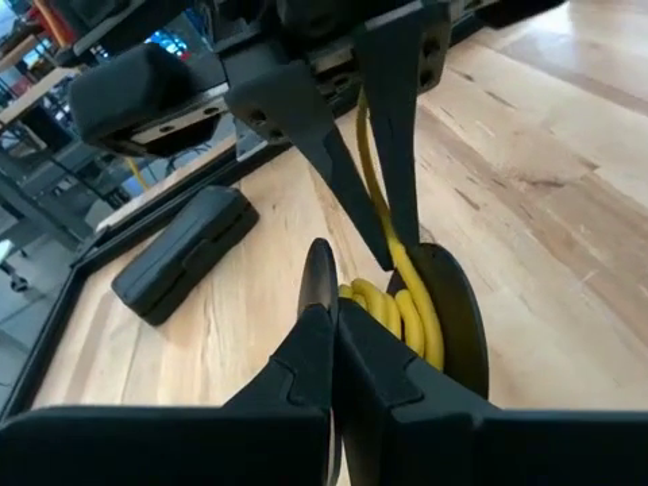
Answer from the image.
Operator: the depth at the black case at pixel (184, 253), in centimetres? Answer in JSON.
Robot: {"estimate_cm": 42.3}
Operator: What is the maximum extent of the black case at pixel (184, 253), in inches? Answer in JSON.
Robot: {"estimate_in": 6.0}
